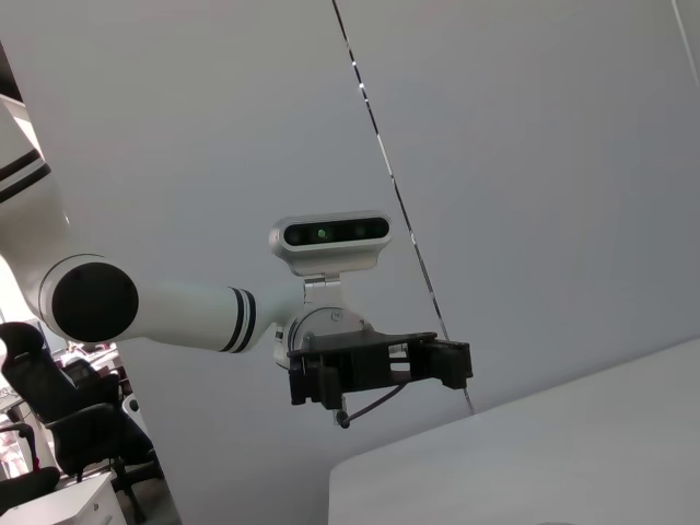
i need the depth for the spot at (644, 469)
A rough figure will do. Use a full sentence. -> The range from the camera to the spot at (644, 469) is 586 mm.
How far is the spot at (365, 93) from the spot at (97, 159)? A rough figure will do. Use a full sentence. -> The Euclidean distance from the spot at (365, 93) to the spot at (97, 159) measures 351 mm.
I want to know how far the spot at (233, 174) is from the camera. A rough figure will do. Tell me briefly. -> The spot at (233, 174) sits 853 mm from the camera.
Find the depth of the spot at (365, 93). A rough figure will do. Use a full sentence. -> By my estimate, the spot at (365, 93) is 853 mm from the camera.
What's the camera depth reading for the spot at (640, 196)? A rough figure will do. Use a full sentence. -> The distance from the camera to the spot at (640, 196) is 865 mm.
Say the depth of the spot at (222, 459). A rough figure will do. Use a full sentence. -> Relative to the camera, the spot at (222, 459) sits at a depth of 879 mm.
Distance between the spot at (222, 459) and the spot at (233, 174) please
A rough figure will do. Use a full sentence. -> The vector from the spot at (222, 459) to the spot at (233, 174) has a length of 376 mm.
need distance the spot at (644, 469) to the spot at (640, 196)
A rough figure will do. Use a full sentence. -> The spot at (640, 196) lies at a distance from the spot at (644, 469) of about 404 mm.
